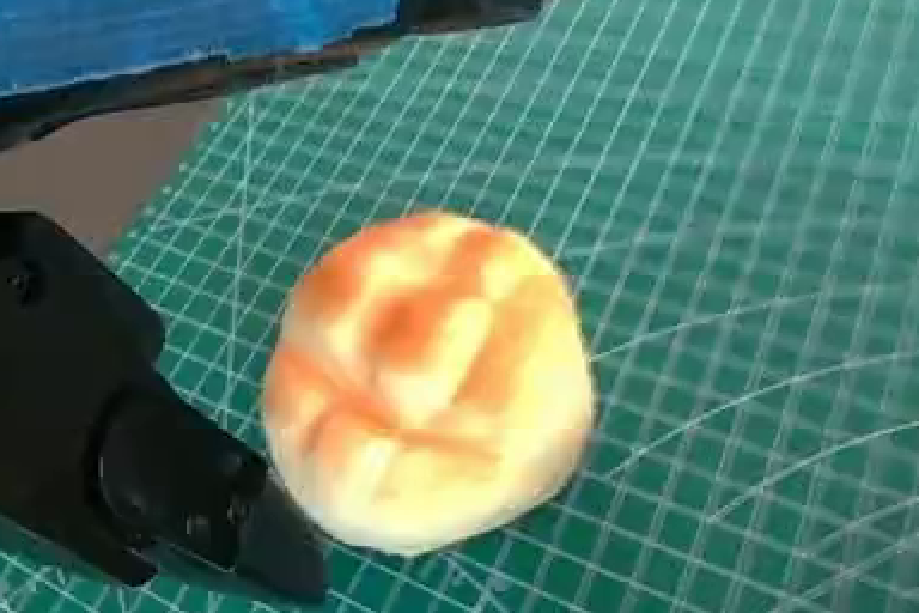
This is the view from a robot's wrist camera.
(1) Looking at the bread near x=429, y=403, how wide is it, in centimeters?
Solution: around 7.1 cm
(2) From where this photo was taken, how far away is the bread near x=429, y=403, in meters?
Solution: around 0.190 m
